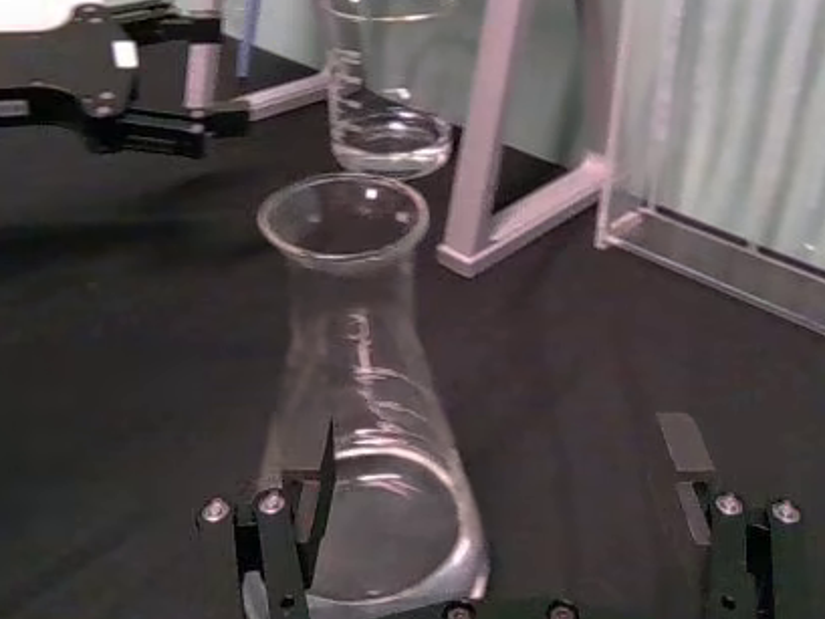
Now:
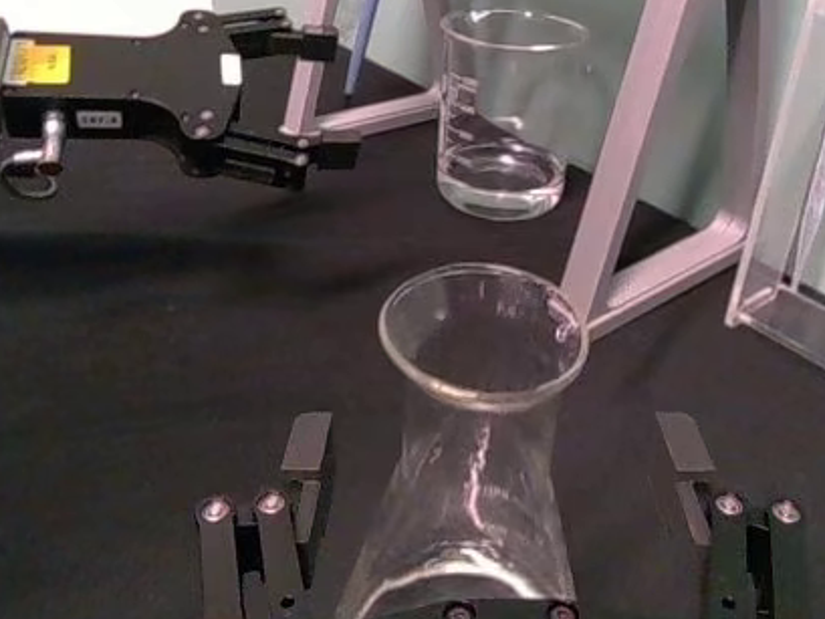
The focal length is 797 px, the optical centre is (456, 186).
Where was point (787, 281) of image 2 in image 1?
[645, 204]
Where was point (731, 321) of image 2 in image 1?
[601, 244]
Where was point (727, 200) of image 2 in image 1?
[592, 142]
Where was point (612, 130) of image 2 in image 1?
[477, 82]
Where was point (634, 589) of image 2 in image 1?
[519, 458]
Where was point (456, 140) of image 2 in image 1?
[347, 110]
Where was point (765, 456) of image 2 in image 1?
[629, 346]
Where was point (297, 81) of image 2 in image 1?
[192, 66]
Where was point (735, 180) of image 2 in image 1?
[595, 123]
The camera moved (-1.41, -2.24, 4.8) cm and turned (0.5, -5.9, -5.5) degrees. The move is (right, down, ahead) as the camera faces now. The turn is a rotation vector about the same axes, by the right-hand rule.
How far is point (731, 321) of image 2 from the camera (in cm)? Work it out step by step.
Match in image 1: (601, 244)
Lens distortion: small
Without the rotation = (601, 244) rotated by (-0.5, 5.9, 5.5) degrees = (681, 270)
Disparity in y = 270 - 321 = -51 px
Pixels from centre = 270 - 186 = 84 px
Depth = (focal length * move down - pixels from centre * move ahead) / disparity = (797 * (-2.24) - 84 * 4.8) / (-51) = (-1785.28 - 403.2) / (-51) = -2188.48 / (-51) = 42.9 cm
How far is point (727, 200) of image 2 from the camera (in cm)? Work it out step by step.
Match in image 1: (592, 142)
Lens distortion: small
Without the rotation = (592, 142) rotated by (-0.5, 5.9, 5.5) degrees = (681, 166)
Disparity in x = 681 - 727 = -46 px
Pixels from centre = 681 - 456 = 225 px
Depth = (focal length * move right - pixels from centre * move ahead) / disparity = (797 * (-1.41) - 225 * 4.8) / (-46) = (-1123.77 - 1080) / (-46) = -2203.77 / (-46) = 47.9 cm
